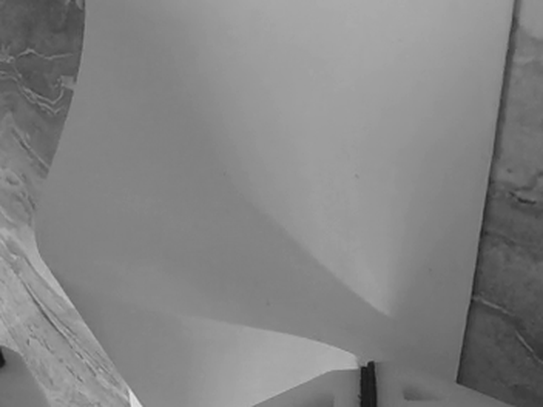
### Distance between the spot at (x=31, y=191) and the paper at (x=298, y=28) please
About 11.6 cm

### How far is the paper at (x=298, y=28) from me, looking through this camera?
About 9.3 cm

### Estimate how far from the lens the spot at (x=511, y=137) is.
About 7.4 cm

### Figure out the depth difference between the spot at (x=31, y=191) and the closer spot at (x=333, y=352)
About 7.2 cm

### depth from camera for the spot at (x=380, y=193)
About 9.1 cm

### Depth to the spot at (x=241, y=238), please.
About 11.5 cm

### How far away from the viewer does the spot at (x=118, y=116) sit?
About 12.8 cm

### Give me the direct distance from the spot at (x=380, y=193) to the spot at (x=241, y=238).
About 3.3 cm

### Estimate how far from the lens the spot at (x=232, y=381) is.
About 12.9 cm

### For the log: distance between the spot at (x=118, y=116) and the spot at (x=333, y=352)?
About 6.5 cm

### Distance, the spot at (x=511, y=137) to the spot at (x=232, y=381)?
About 8.1 cm

